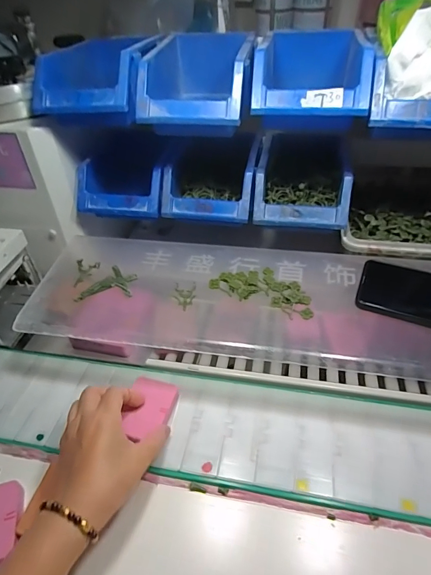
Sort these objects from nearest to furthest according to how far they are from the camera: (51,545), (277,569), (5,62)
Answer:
(51,545), (277,569), (5,62)

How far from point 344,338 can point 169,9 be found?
48.4cm

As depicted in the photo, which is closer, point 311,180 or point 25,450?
point 25,450

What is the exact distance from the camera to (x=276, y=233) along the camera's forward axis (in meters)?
0.702

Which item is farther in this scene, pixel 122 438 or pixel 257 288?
pixel 257 288

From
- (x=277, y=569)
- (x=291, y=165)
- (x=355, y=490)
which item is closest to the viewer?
(x=277, y=569)

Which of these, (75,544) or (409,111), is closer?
(75,544)

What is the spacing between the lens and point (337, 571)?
32.1 cm

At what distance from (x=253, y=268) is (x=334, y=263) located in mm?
102

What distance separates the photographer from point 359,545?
33.5 cm

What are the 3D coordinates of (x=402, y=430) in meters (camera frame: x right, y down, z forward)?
(0.200, 0.154, 0.403)

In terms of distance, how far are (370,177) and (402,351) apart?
0.296 meters

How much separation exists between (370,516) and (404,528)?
2.9 cm

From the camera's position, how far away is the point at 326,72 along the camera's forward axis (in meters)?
0.505

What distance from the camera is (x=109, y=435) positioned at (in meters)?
0.339

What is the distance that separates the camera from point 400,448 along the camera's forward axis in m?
0.390

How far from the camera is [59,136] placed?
505 millimetres

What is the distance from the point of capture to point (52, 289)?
1.529ft

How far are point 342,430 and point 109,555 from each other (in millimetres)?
257

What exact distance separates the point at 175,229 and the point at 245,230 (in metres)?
0.134

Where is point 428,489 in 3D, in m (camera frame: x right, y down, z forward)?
(0.206, 0.196, 0.363)

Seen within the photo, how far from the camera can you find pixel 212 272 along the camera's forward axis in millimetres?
470

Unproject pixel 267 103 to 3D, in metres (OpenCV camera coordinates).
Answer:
(0.056, -0.197, 0.401)
